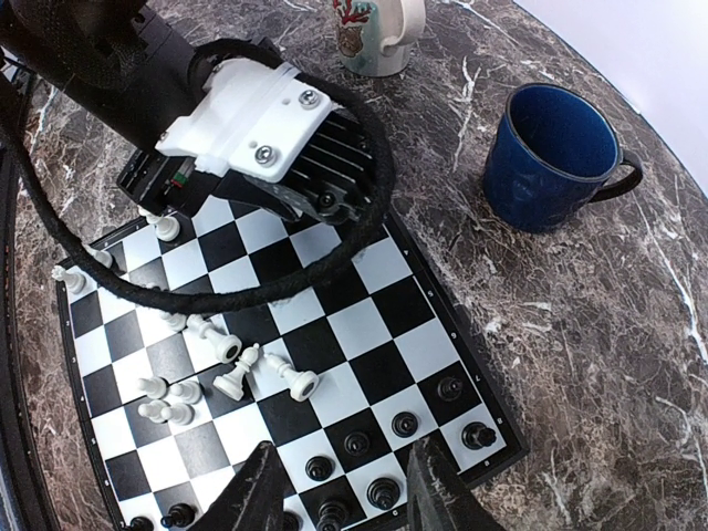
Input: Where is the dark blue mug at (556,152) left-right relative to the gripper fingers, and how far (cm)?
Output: right: 17.3
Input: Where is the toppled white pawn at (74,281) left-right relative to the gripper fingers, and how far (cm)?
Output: left: 21.6
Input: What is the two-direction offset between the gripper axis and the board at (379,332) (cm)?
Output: right: 2.2 / down: 5.2
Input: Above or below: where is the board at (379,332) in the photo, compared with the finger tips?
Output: above
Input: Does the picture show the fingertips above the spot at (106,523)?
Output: yes
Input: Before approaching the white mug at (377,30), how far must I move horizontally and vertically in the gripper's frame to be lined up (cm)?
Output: right: 2.9 / up: 15.1
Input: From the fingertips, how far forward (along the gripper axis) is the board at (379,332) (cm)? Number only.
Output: 13.4
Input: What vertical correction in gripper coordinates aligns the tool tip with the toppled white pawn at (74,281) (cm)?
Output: down: 3.2
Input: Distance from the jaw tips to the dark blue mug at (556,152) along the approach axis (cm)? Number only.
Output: 22.0
